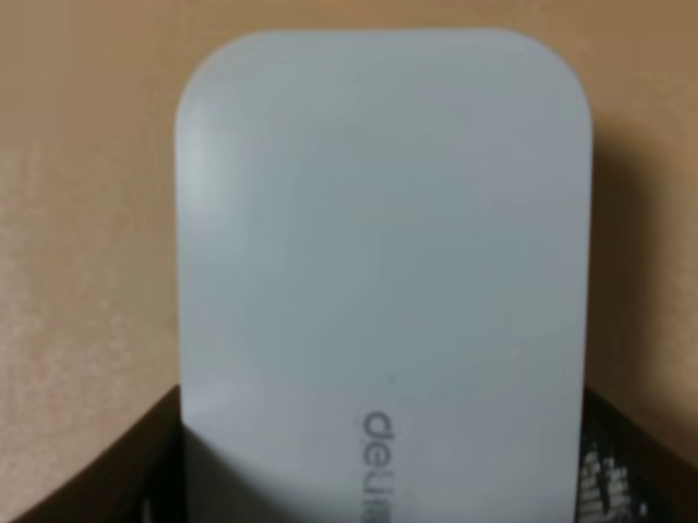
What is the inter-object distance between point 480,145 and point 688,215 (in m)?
0.057

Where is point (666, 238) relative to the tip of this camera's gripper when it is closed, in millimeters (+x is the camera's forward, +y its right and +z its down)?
(12, 59, -36)

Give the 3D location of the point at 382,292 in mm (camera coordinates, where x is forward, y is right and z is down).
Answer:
(102, 6, 4)

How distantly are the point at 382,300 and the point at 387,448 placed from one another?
0.079 feet

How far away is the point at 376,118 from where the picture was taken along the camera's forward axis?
99 mm

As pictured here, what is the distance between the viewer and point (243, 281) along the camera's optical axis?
10.4 centimetres

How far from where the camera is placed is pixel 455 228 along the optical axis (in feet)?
0.330

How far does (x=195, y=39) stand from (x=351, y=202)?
0.237 feet

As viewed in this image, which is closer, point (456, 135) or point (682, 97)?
point (456, 135)

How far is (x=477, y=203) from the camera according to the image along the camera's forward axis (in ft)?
0.327

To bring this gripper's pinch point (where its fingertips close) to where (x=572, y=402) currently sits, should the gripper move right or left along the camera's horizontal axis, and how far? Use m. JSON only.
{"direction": "right", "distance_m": 0.031}

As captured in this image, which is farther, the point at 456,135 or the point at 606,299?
the point at 606,299

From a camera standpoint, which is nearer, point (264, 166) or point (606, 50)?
point (264, 166)

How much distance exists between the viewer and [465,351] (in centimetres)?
10.3

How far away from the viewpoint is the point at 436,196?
0.100 m

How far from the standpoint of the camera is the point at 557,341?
102 millimetres

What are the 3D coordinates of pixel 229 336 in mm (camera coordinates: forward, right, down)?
(105, -19, 11)

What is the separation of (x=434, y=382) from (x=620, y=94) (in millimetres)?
70

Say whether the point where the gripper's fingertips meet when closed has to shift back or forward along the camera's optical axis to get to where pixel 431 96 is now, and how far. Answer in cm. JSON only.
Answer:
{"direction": "back", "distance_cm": 2.2}

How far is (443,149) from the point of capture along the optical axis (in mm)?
99

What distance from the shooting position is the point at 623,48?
0.418 feet

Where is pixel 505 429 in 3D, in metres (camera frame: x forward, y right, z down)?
(0.105, 0.025, 0.026)

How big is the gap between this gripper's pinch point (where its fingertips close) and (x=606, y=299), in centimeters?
5.7

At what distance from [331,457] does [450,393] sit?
0.022 meters

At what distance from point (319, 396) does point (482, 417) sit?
26mm
